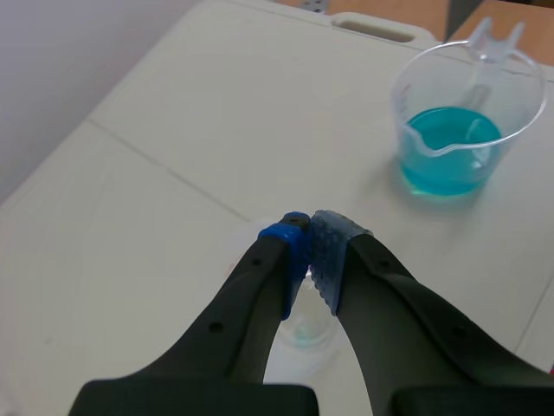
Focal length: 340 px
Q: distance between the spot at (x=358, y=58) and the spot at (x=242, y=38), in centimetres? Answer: roughly 16.7 cm
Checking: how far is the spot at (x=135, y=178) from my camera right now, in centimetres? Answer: roughly 39.5 cm
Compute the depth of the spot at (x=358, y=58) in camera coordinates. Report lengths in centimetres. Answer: roughly 38.5 cm
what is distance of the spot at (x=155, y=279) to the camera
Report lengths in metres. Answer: roughly 0.330 m
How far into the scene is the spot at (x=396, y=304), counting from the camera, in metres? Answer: roughly 0.078 m
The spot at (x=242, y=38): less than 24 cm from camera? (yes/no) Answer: no
